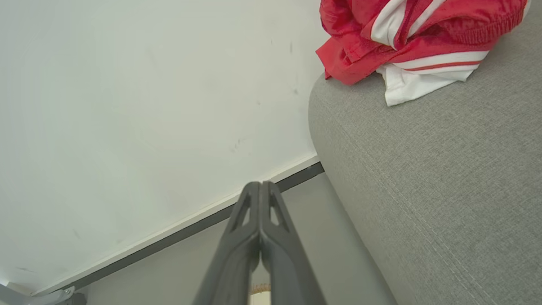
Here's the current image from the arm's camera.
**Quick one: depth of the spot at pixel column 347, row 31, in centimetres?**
Approximately 33.1 centimetres

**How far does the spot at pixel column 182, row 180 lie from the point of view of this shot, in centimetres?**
Approximately 72.0 centimetres

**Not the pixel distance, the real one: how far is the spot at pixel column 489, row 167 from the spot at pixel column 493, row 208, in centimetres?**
Approximately 3.4 centimetres

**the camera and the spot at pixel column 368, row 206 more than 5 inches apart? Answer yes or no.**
Yes

